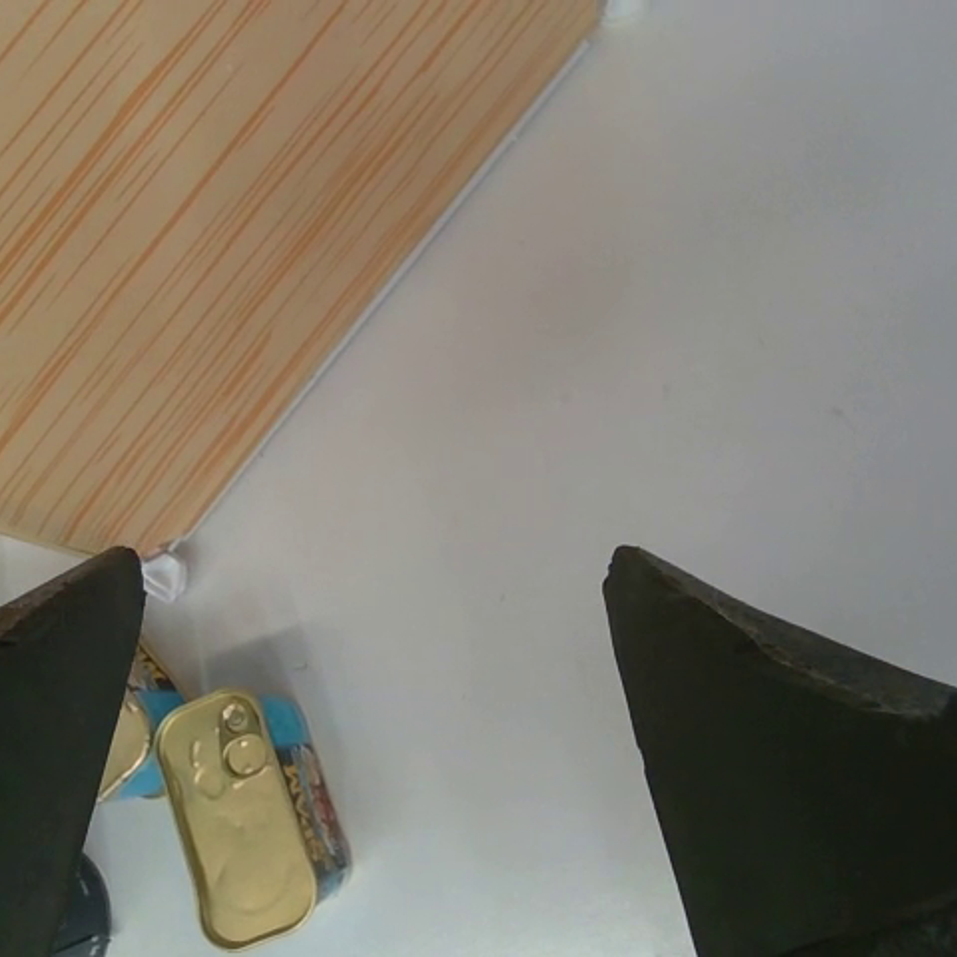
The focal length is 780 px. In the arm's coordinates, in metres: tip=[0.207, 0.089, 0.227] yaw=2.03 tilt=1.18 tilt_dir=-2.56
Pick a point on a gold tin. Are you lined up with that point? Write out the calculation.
Gold tin: at (226, 786)
Where the gripper would land if lowered vertically: (512, 640)
Offset right in the image ≈ -0.120 m
Offset up in the image ≈ -0.061 m
Image right, in the arm's axes = (cos(yaw), sin(yaw)) = (cos(2.03), sin(2.03)) = (-0.443, 0.896)
Image up, in the arm's axes = (-sin(yaw), cos(yaw)) = (-0.896, -0.443)
Move = offset right * image right + offset up * image up = -0.120 * (-0.443, 0.896) + (-0.061) * (-0.896, -0.443) = (0.108, -0.080) m
New position = tip + move = (0.207, 0.089) + (0.108, -0.080) = (0.315, 0.009) m
Length of the move = sqrt(0.108^2 + (-0.080)^2) = 0.134 m
Lined up (within 0.02 m)? 0.134 >= 0.02, so no
